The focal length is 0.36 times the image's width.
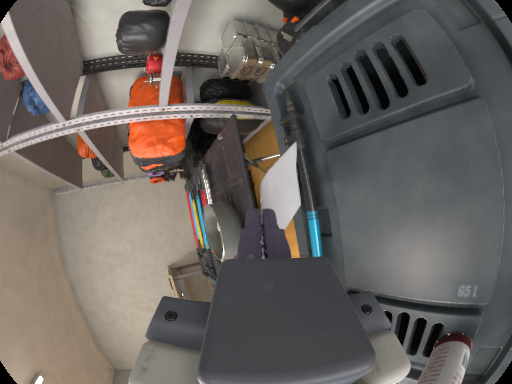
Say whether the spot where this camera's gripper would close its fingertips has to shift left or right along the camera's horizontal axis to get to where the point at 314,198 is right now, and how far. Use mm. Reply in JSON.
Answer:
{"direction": "right", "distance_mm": 98}

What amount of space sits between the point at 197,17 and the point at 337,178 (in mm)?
888

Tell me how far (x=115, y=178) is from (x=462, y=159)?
10.851 ft

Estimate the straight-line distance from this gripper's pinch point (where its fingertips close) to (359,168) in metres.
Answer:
0.170

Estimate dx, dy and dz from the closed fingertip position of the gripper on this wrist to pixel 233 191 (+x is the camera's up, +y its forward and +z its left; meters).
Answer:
(0.024, 0.300, 0.061)

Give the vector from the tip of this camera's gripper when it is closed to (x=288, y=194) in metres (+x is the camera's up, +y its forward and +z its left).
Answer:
(0.019, 0.083, -0.041)

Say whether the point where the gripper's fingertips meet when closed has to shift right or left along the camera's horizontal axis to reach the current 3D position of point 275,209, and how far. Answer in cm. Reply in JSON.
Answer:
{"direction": "right", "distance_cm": 1.9}

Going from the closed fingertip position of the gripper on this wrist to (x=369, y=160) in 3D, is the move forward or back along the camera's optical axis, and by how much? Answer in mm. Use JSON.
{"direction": "forward", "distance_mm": 52}

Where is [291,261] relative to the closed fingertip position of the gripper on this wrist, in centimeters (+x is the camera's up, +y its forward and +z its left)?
(0.4, -12.1, -0.6)

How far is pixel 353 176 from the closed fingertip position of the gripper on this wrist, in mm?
168

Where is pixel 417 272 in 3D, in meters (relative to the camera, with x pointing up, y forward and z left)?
(-0.107, 0.163, -0.215)

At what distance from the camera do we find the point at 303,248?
351 millimetres

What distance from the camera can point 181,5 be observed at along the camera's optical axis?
0.245 meters

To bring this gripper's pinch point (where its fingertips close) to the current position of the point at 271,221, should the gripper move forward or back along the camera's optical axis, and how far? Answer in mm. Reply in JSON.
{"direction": "back", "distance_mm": 28}

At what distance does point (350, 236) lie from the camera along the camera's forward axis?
0.865ft

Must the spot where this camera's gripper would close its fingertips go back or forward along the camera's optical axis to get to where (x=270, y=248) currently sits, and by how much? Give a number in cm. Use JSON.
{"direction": "back", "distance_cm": 6.1}

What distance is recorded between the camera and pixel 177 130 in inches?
31.21

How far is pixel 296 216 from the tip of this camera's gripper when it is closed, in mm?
207

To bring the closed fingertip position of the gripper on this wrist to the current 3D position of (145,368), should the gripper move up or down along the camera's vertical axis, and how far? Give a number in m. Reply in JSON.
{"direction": "down", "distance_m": 0.024}

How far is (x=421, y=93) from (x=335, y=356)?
250 mm
